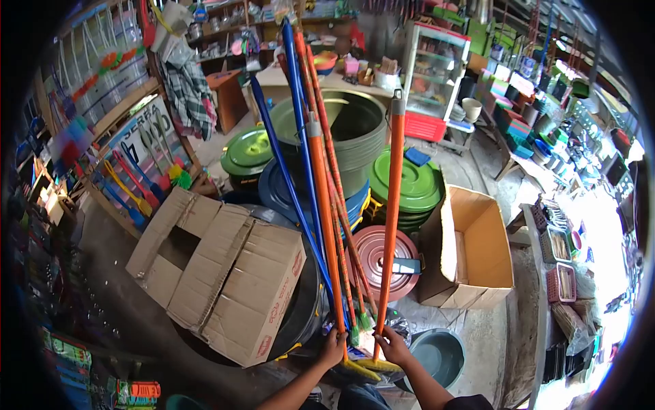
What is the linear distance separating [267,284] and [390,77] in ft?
6.02

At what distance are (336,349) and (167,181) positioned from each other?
1018 millimetres

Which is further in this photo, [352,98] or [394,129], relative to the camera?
[352,98]

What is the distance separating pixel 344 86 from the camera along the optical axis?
164.3 centimetres

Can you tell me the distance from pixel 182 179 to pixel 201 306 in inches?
32.13

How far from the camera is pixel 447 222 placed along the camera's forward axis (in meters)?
0.96

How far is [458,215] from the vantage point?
1489 millimetres

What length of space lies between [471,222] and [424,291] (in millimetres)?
735

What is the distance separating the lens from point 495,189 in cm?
203.0

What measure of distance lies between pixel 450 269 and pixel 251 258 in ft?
2.99

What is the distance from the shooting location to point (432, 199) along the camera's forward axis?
1.04 metres

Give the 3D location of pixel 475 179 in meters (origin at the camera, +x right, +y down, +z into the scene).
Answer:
(1.843, -0.352, 2.164)

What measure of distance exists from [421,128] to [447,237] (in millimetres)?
1654

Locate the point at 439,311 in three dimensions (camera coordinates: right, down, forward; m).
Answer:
(0.809, 0.762, 1.245)

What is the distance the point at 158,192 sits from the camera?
791mm

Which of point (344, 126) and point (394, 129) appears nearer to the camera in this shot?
point (394, 129)

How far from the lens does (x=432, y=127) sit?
2027mm

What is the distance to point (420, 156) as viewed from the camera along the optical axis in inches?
46.74

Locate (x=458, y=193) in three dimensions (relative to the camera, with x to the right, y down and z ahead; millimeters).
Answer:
(955, -103, 1341)

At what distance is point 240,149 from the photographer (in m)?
1.22
